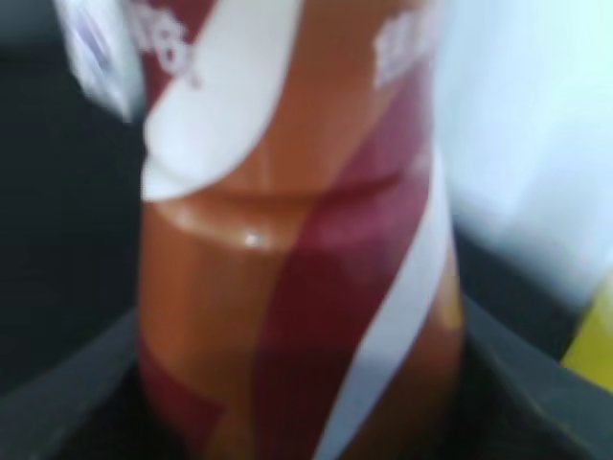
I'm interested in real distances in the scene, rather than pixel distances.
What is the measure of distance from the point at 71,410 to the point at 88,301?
0.222 metres

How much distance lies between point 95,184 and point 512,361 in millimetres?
322

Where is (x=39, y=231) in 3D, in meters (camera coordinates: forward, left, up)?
(0.301, 0.171, -0.012)

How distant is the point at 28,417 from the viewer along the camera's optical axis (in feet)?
0.209

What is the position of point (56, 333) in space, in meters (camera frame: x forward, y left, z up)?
(0.250, 0.133, -0.064)

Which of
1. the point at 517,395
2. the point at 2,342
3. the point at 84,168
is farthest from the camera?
the point at 84,168

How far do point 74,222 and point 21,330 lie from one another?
0.265 feet

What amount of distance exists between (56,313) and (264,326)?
0.778 ft

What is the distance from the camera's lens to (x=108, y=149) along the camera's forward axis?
1.197 ft

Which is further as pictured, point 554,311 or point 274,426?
point 554,311

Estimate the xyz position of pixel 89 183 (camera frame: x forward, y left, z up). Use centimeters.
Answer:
(33.6, 15.6, 2.1)

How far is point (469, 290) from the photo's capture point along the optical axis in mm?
305

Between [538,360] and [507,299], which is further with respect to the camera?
[507,299]

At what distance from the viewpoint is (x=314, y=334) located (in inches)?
2.60

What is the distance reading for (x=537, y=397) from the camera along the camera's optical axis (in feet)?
0.222

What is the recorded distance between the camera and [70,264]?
0.932ft

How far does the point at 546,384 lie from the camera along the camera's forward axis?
0.070 meters

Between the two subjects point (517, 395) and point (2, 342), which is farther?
point (2, 342)

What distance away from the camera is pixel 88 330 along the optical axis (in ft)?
0.833

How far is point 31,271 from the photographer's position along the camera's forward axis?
278mm

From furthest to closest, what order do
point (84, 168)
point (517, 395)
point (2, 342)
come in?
point (84, 168)
point (2, 342)
point (517, 395)

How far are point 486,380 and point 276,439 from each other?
1.39 inches
